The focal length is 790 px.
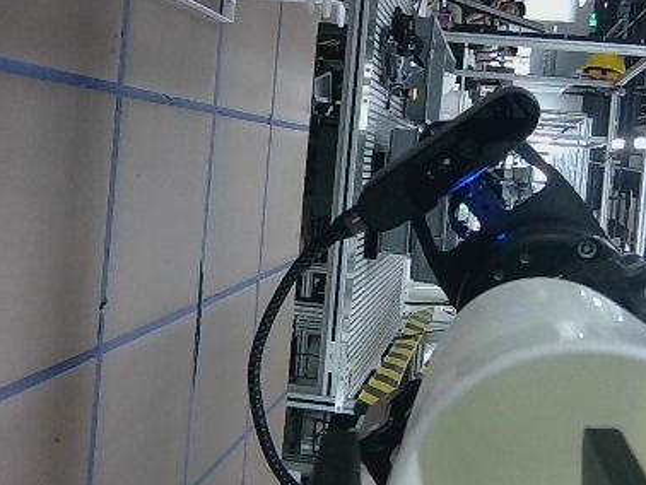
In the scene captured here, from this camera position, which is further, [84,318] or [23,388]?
[84,318]

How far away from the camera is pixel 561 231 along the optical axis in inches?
11.40

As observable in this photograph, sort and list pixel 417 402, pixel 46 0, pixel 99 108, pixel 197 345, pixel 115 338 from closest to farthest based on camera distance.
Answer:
pixel 417 402, pixel 46 0, pixel 99 108, pixel 115 338, pixel 197 345

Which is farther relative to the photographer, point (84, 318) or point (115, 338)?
point (115, 338)

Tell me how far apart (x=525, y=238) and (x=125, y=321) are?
58.9 centimetres

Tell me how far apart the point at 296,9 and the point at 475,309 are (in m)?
1.117

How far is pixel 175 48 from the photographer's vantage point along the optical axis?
2.763 feet

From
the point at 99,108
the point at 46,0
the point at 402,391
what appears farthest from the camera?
the point at 99,108

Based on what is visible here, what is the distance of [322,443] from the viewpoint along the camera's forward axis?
0.153 metres

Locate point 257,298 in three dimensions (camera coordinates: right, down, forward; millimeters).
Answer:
(-98, 83, 1229)

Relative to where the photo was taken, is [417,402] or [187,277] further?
[187,277]

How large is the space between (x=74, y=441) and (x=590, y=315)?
0.636m

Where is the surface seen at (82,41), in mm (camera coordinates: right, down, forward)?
(-196, -166, 668)

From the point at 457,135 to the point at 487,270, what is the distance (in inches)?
2.21

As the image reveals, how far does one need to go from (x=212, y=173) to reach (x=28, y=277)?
1.253 feet

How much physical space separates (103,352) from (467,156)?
545mm

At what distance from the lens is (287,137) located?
1299 mm

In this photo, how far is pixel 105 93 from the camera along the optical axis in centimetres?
71.3

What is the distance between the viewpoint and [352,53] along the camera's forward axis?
1.894m

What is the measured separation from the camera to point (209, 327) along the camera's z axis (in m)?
1.042

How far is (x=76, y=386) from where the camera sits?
0.731 meters

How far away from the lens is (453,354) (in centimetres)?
19.4

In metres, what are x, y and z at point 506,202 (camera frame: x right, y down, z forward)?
(0.078, -0.017, 0.333)
